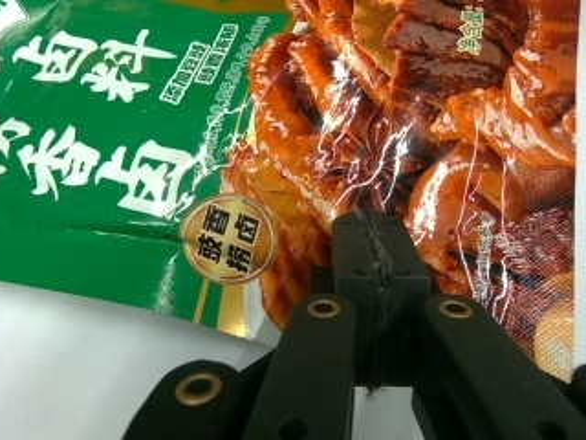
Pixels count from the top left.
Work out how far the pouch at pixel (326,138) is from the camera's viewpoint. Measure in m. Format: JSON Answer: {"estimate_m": 0.113}
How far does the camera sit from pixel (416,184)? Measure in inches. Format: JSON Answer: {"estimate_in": 4.2}
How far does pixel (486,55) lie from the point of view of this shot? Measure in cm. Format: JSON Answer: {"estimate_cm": 12.0}
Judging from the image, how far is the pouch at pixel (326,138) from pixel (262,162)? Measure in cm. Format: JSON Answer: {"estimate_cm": 1.9}
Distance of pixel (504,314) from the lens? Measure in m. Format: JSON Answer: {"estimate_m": 0.095}
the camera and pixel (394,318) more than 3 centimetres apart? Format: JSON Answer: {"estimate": true}
